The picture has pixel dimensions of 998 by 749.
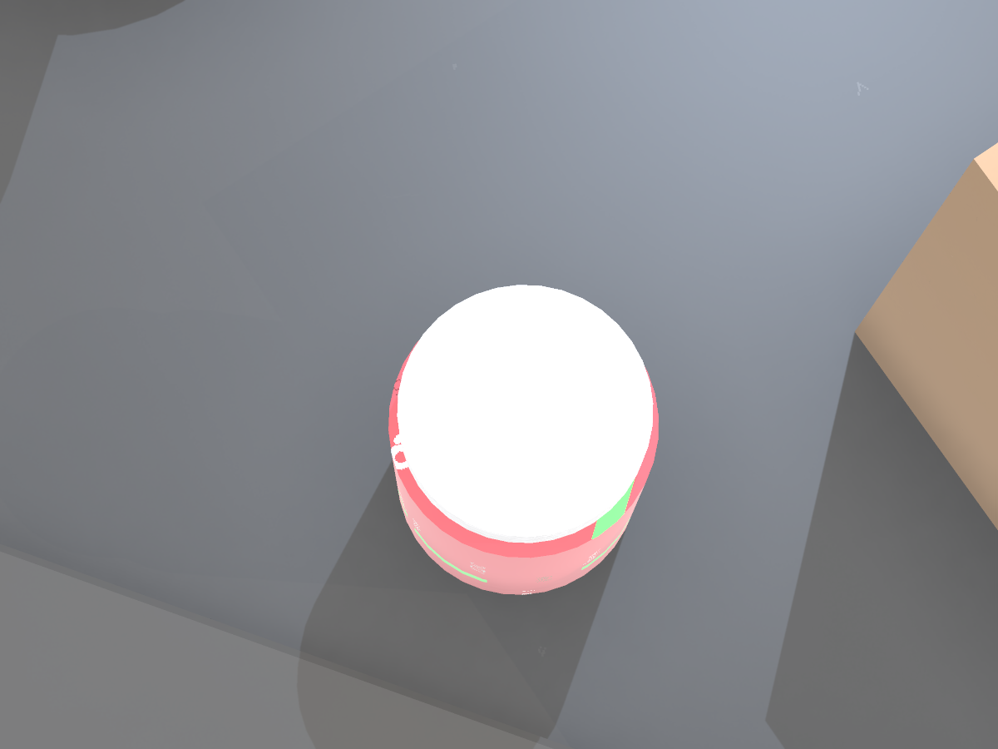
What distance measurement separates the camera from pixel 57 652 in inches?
26.54

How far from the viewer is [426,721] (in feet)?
2.20

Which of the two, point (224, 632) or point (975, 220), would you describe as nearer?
point (975, 220)

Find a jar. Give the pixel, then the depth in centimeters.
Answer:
[521, 438], 59.4 centimeters

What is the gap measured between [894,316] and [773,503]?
66 millimetres

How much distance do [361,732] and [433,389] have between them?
0.391ft

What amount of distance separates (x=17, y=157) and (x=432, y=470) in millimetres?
189

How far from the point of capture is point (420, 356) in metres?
0.60

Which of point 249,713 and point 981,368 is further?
point 249,713

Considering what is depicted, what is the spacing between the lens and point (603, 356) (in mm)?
598

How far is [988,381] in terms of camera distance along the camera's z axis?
623 millimetres

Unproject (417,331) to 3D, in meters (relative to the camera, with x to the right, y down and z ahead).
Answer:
(-0.023, -0.012, 0.705)

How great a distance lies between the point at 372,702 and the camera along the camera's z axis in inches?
26.48

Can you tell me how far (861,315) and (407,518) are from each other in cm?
14.0

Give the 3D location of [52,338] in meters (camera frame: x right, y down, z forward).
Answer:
(-0.123, -0.010, 0.703)

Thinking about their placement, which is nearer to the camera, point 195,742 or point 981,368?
point 981,368

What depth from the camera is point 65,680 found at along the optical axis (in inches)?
26.49

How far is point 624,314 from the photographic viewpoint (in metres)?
0.71
